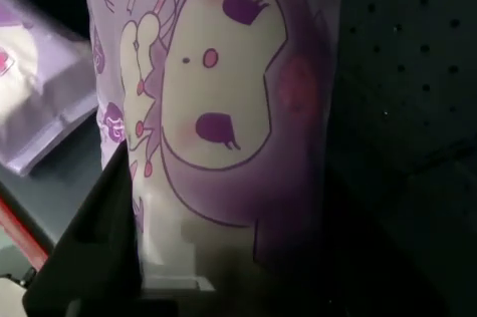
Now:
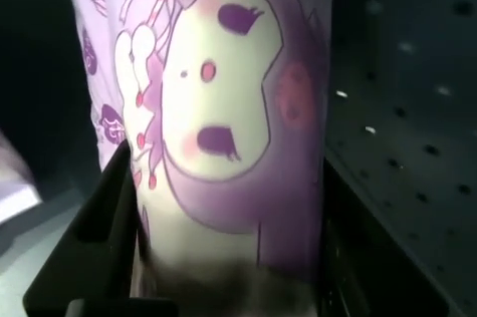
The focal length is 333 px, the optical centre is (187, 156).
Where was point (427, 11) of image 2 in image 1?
out of view
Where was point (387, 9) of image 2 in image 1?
out of view
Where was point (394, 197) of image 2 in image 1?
[362, 50]
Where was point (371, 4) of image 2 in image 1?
out of view
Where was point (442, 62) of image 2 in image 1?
out of view
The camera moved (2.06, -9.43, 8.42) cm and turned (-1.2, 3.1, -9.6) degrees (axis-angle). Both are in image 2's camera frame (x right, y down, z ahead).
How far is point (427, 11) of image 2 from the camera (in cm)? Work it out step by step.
Same point in image 1: out of view, so can't triangulate
Depth ≈ 13.9 cm
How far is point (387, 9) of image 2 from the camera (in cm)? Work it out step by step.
Same point in image 1: out of view, so can't triangulate
Depth ≈ 15.0 cm
